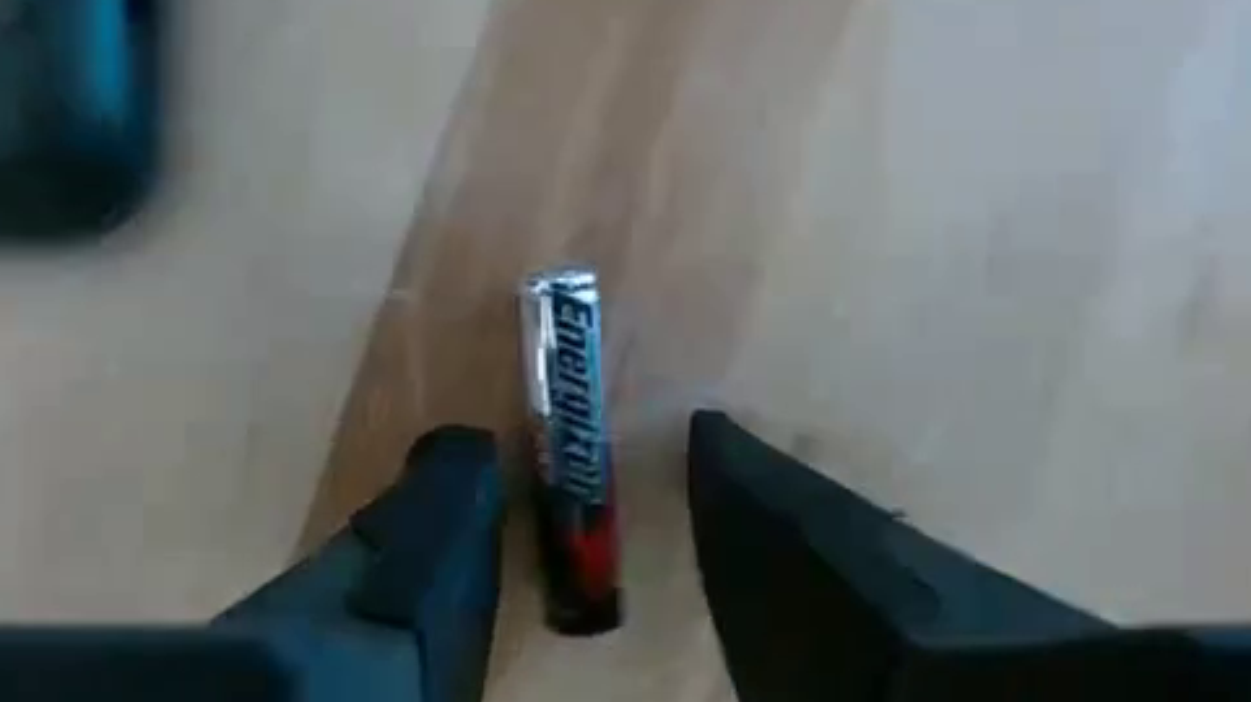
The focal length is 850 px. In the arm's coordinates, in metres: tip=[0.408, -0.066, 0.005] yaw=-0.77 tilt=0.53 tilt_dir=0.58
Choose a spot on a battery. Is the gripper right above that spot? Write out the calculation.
Battery: at (570, 451)
Spot straight below the gripper: (602, 459)
Offset right in the image ~ -0.007 m
Offset up in the image ~ 0.000 m
Image right, in the arm's axes = (cos(yaw), sin(yaw)) = (cos(-0.77), sin(-0.77)) = (0.718, -0.696)
Image up, in the arm's axes = (-sin(yaw), cos(yaw)) = (0.696, 0.718)
Move = offset right * image right + offset up * image up = -0.007 * (0.718, -0.696) + 0.000 * (0.696, 0.718) = (-0.005, 0.005) m
Target = tip + move = (0.408, -0.066) + (-0.005, 0.005) = (0.403, -0.061) m
Length of the move = sqrt((-0.005)**2 + 0.005**2) = 0.007 m
Lined up (within 0.02 m)? 0.007 < 0.02, so yes
